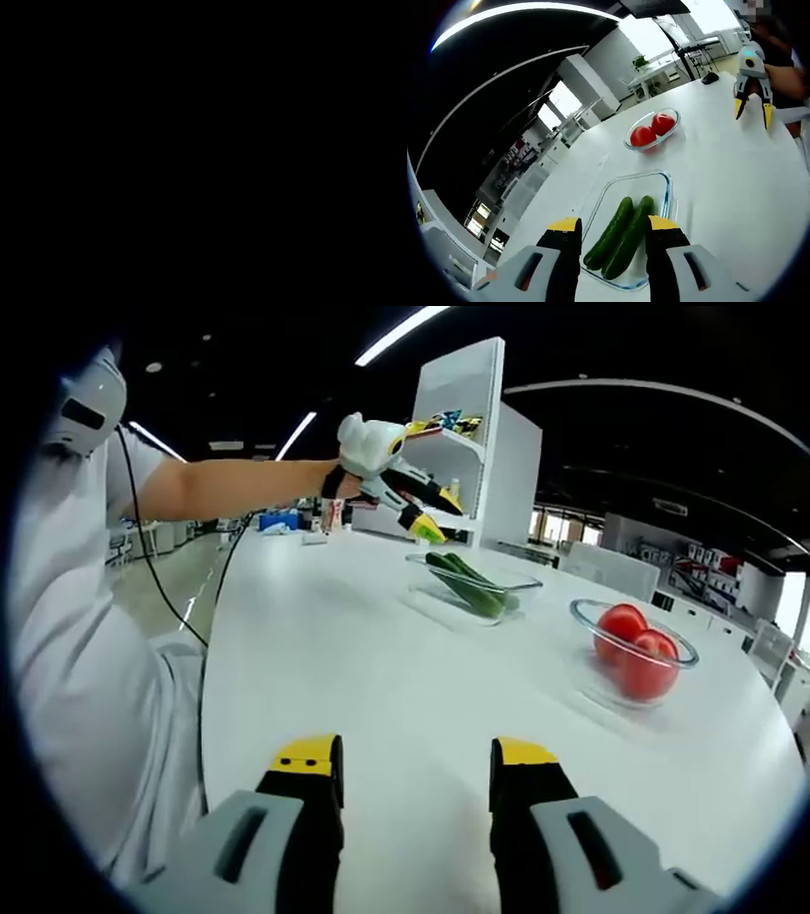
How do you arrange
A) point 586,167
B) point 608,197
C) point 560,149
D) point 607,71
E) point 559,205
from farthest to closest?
point 607,71 → point 560,149 → point 586,167 → point 559,205 → point 608,197

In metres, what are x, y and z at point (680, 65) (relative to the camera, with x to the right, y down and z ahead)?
(1.029, -1.323, 1.503)

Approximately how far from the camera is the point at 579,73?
3.541 metres

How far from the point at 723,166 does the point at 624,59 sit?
4.776 meters

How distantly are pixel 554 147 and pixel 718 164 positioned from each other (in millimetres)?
2400

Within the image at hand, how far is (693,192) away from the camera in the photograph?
193 mm

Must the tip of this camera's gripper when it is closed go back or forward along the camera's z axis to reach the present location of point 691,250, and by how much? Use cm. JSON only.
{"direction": "back", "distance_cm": 7.4}

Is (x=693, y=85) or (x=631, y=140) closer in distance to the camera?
(x=631, y=140)

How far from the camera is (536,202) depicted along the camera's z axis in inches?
25.99

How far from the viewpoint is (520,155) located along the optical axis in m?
5.290

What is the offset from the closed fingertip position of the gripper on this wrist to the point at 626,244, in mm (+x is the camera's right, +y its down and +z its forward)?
(21, 79, 30)

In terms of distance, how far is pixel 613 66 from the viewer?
4.022 meters

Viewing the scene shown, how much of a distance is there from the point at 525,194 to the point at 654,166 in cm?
94.3

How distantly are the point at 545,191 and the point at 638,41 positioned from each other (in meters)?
4.638

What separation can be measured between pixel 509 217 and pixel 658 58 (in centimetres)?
483.1

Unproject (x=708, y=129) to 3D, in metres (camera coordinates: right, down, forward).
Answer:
(0.239, -0.059, 0.264)

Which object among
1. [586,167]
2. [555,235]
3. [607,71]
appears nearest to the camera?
[555,235]

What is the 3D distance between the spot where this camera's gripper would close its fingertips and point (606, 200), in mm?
217

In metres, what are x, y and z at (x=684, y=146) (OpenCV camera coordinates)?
(0.173, -0.016, 0.289)

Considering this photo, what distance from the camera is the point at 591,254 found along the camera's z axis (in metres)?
0.152

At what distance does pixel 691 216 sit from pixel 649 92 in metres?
2.191

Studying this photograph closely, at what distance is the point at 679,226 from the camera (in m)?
0.167

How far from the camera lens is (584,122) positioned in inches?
111.37

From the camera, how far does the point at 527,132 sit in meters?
5.706

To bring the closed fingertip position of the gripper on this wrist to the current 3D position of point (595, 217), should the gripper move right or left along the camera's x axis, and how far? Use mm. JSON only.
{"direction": "left", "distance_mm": 40}

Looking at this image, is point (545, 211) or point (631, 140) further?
point (545, 211)

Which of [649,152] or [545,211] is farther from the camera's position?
[545,211]
